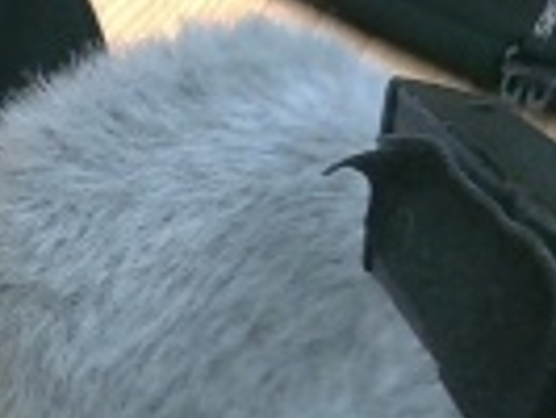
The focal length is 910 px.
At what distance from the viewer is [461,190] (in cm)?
9.3

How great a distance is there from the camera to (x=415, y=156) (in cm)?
9.9

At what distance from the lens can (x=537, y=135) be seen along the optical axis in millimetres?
98

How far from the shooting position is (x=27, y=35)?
19.3cm

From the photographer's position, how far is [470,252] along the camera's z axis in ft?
0.300

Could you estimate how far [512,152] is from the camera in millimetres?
93

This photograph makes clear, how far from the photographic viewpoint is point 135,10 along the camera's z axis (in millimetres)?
225

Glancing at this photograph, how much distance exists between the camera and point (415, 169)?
0.100m

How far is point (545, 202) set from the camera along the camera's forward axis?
8.3 centimetres
